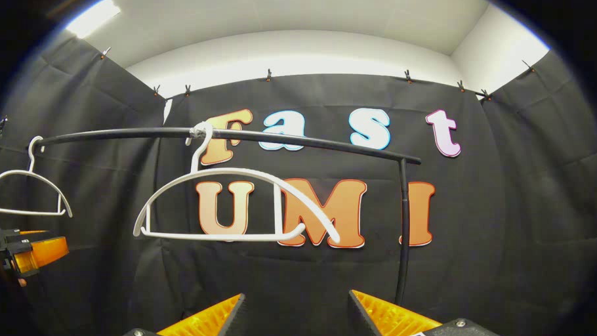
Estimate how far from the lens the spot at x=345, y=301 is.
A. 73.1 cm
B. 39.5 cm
A.
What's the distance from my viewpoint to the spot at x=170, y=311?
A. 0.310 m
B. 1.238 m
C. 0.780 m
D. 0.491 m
C.
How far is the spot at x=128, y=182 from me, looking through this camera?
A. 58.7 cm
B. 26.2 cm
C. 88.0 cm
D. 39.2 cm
C.
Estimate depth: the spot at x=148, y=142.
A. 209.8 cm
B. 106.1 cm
B.
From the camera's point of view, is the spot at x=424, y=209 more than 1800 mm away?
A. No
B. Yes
A.
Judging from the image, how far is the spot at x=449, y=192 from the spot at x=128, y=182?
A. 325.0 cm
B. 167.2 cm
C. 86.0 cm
B.
